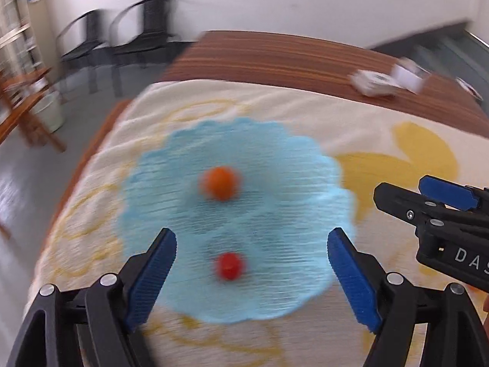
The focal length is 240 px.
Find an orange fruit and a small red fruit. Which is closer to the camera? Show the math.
Orange fruit: pixel (220, 181), depth: about 23.8 cm
Small red fruit: pixel (230, 265), depth: about 19.2 cm
Comparison: 19.2 < 23.8
Answer: small red fruit
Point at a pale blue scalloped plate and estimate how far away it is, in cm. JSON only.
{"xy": [283, 164], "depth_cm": 26.4}
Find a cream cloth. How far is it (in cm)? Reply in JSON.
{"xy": [214, 353], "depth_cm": 16.0}
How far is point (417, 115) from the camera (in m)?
0.41
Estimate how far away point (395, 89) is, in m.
0.44
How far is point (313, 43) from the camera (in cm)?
61.8
